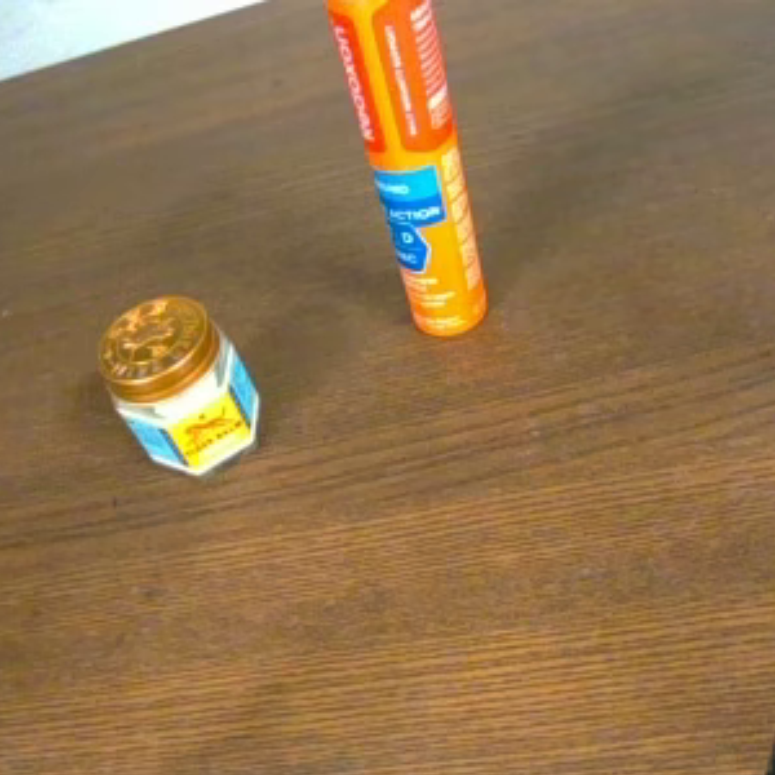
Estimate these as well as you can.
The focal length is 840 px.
To fit around the small jar at [171, 365], the fingers should spread 42 millimeters.
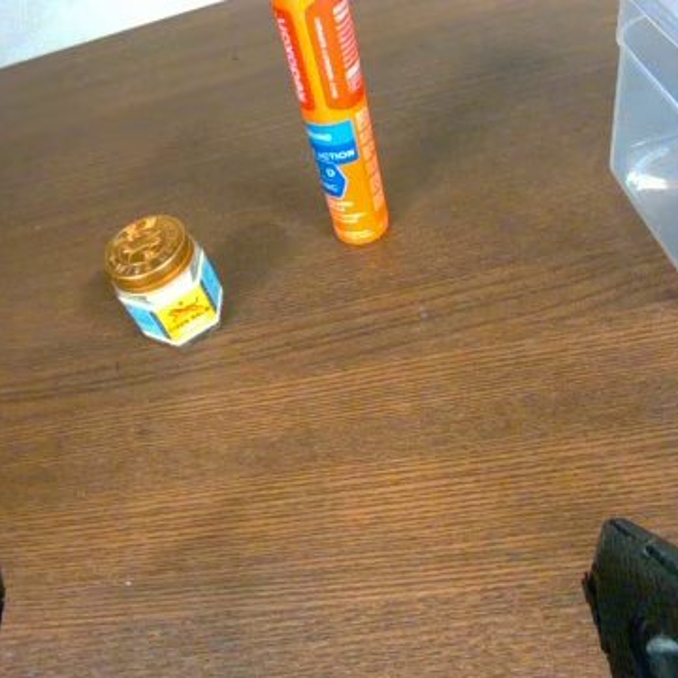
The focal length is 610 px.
To fit around the jar at [159, 266], the fingers should spread 42 millimeters.
